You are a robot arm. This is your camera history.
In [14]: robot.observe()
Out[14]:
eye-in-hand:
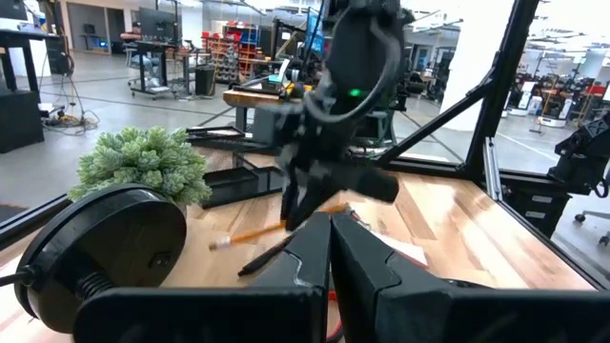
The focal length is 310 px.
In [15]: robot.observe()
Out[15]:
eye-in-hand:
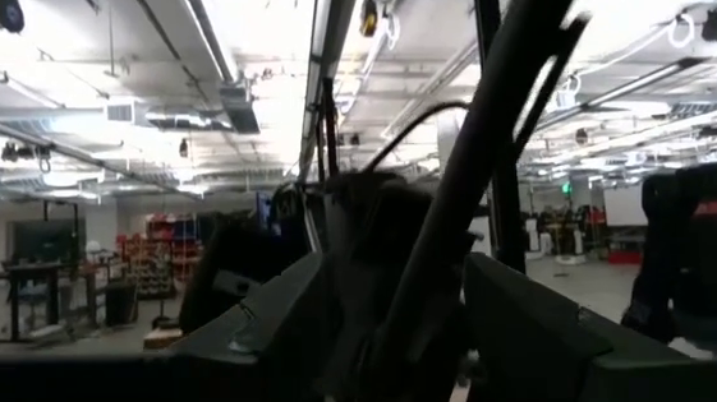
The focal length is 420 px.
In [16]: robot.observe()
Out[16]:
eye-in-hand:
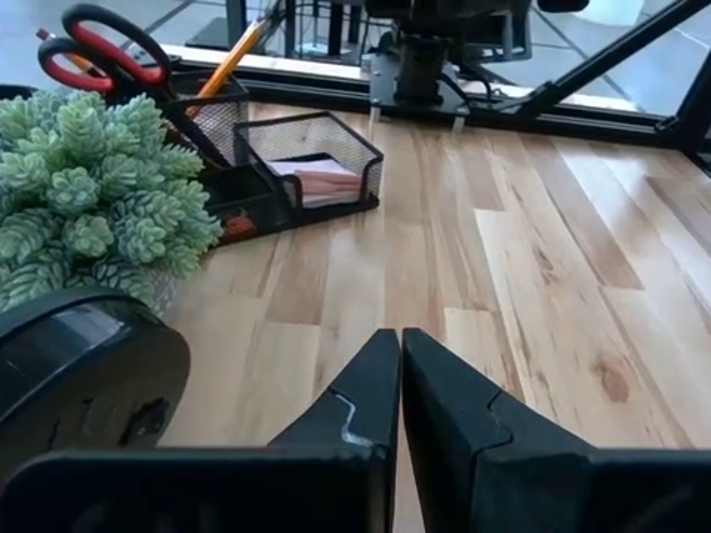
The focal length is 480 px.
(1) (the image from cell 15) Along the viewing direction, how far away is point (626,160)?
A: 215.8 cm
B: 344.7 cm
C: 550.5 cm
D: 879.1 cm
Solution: C
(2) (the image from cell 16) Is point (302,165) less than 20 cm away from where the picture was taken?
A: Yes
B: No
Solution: B
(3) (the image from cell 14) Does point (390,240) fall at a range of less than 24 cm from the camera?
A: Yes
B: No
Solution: B
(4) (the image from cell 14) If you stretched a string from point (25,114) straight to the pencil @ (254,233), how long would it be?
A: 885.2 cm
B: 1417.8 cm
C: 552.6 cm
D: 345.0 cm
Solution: D
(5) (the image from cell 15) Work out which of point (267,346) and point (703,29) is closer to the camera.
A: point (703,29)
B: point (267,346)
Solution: B
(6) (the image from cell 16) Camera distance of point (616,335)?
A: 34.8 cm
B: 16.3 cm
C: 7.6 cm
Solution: A
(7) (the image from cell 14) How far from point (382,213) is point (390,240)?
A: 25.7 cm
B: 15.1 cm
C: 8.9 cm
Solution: C
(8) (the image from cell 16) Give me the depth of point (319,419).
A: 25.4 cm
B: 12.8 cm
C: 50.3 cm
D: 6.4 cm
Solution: D
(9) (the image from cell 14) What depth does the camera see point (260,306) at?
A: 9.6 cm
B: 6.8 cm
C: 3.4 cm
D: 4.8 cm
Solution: C
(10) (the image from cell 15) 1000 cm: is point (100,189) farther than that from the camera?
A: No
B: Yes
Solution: A
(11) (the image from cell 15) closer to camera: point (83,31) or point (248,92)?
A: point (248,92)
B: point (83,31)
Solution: B
